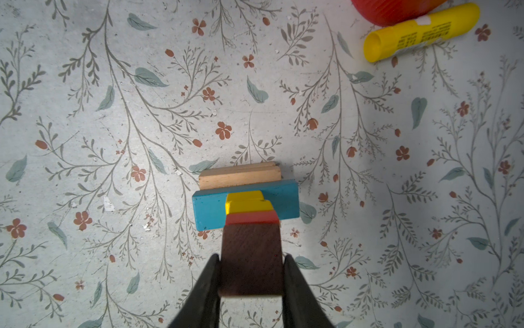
<question>If the yellow tube is to end up where the dark brown block located at column 252, row 272 is now, must it go right or left in the camera view?</question>
<answer>Left.</answer>
<question>If a gripper meant to grasp the rightmost of the dark brown block located at column 252, row 272 or the yellow tube in the image slipped onto the other one, which did it end up grasping?</question>
<answer>The dark brown block.</answer>
<question>In image coordinates where y increases downward, which object has the bigger y value: the dark brown block located at column 252, row 272 or the yellow tube?</question>
<answer>The dark brown block.</answer>
<question>If you convert top-origin pixel y to y-up coordinates using y' = height - y, which has the smaller y', the dark brown block located at column 252, row 272 or the yellow tube?</question>
<answer>The dark brown block.</answer>
